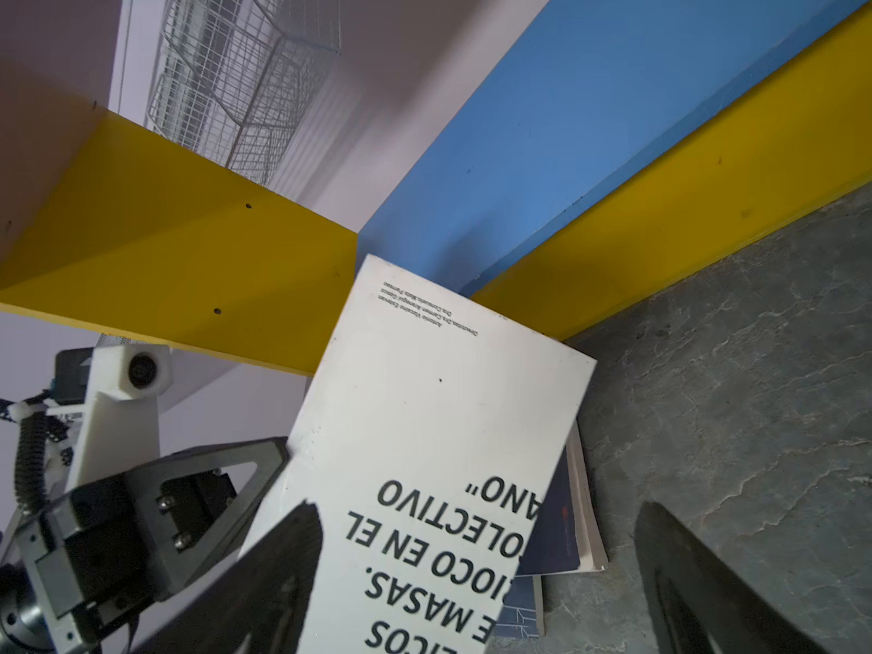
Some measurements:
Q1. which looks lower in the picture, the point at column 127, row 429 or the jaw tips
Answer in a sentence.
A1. In the picture, the jaw tips appear lower than the point at column 127, row 429.

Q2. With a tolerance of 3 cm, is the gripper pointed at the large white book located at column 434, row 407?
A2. No

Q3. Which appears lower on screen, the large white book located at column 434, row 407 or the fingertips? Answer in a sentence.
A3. The fingertips are lower in the photo.

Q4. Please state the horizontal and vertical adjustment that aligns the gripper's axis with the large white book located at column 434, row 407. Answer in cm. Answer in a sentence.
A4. It's 2.3 cm left and 6.0 cm down in the gripper's frame.

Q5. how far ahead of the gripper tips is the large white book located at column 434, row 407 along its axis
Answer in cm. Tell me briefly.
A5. 11.4 cm more.

